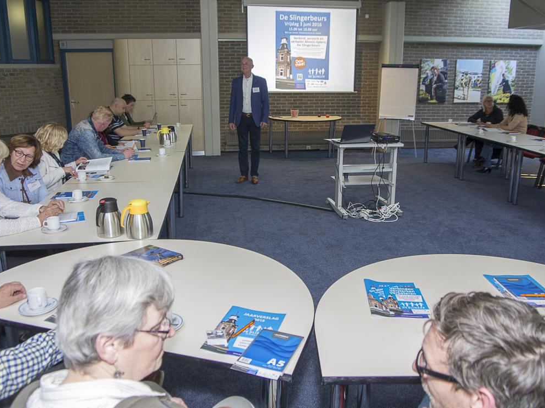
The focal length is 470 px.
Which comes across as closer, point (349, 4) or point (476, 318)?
point (476, 318)

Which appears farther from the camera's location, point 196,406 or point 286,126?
point 286,126

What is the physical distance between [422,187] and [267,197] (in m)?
2.31

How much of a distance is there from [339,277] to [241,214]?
6.57ft

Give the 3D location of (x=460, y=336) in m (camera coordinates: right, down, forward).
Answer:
(0.41, 0.29, 1.01)

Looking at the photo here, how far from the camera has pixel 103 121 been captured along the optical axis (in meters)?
4.88

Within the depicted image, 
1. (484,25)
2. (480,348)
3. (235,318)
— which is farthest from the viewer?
(484,25)

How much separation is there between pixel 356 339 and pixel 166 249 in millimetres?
1118

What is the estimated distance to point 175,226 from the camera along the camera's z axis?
4376mm

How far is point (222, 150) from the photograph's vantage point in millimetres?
9962

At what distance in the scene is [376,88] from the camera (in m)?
10.0

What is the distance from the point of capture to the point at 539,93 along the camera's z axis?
10.5 m

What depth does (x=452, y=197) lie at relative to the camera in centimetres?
630

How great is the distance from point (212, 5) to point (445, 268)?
25.8 feet

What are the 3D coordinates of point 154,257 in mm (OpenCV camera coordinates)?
(-549, 252, 2198)

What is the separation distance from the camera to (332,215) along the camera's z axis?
548 centimetres

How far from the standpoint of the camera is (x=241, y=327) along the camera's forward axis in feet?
5.40

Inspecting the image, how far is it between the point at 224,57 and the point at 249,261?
8.02m

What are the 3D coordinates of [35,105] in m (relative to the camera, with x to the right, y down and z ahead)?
(-4.31, -1.80, 8.57)

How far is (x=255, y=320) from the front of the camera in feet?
5.55

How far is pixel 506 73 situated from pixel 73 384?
447 inches

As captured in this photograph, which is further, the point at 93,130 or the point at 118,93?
the point at 118,93

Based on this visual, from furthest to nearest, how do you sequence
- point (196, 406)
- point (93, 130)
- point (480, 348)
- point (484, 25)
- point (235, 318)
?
point (484, 25)
point (93, 130)
point (196, 406)
point (235, 318)
point (480, 348)
